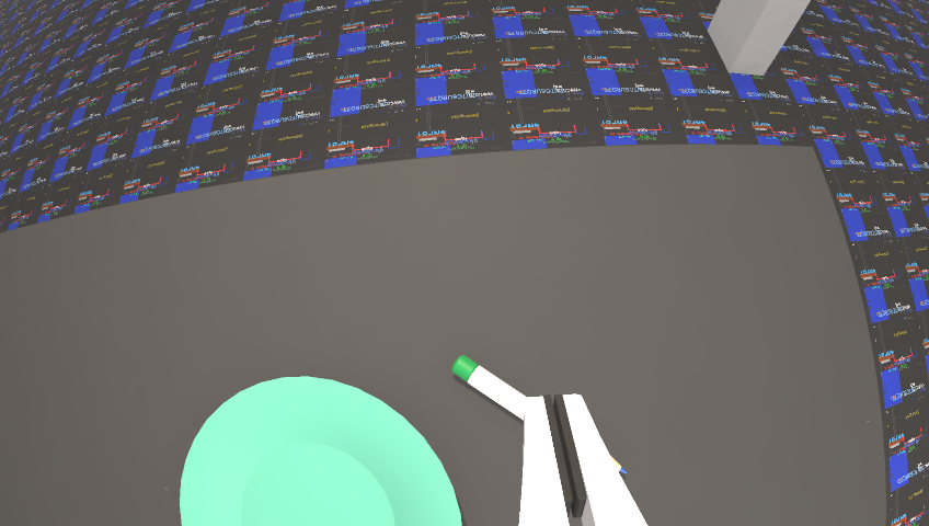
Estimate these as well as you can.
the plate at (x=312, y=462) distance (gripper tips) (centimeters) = 15.3
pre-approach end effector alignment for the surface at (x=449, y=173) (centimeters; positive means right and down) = -3.0, -1.2
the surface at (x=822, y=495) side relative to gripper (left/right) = right
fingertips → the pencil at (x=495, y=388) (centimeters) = 10.5
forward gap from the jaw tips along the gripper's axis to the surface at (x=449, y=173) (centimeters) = 17.4
